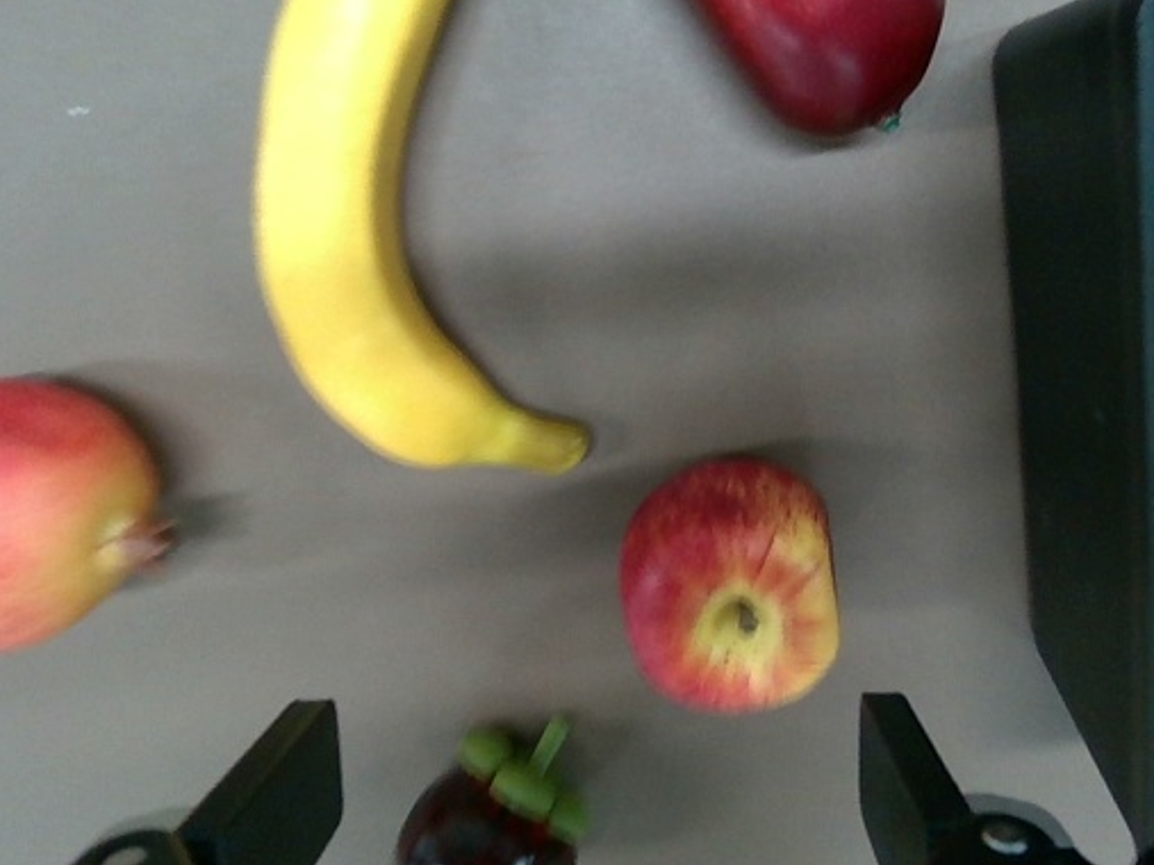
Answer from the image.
A gripper closing on the apple needs an opening of about 5.9 centimeters.
The apple sits 24.2 centimeters from the camera.
The image puts the banana at a depth of 23.3 centimeters.
